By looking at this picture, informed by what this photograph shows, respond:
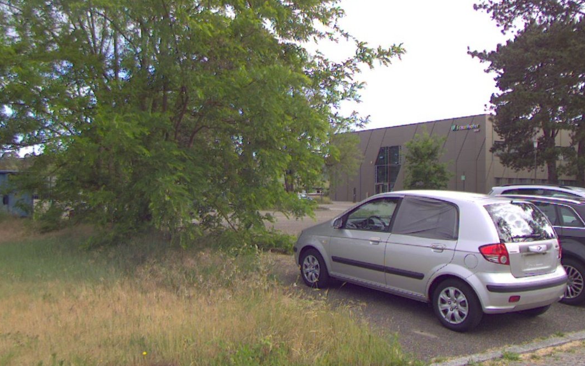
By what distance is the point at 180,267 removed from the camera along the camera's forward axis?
8.34 metres

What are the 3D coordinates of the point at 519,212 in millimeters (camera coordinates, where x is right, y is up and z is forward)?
(2804, -356, 7027)

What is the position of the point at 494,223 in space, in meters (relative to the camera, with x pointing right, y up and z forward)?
(2.63, -0.51, 7.36)

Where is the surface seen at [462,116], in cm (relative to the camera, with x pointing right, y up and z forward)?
(1964, 748, 6530)

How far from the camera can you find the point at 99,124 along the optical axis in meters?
7.65

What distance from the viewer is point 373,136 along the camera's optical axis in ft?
253

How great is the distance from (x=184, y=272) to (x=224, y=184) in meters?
2.63

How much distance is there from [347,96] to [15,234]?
296 inches

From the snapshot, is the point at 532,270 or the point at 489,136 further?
the point at 489,136

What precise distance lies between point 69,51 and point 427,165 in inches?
1792

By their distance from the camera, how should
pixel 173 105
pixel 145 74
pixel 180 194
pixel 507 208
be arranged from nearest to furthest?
pixel 507 208 → pixel 180 194 → pixel 145 74 → pixel 173 105

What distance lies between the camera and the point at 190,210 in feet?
31.0

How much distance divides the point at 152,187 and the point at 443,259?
416 cm

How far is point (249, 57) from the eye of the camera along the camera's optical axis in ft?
30.8

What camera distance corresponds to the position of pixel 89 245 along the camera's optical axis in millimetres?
9491

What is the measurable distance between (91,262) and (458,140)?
61784 millimetres

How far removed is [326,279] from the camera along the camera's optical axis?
8.49m

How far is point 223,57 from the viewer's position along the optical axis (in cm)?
903

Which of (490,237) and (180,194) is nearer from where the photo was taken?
(490,237)

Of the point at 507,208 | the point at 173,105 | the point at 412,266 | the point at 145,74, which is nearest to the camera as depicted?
the point at 412,266

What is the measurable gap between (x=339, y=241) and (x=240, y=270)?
1435 mm

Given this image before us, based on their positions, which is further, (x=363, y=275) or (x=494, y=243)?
(x=363, y=275)

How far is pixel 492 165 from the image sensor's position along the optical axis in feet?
212
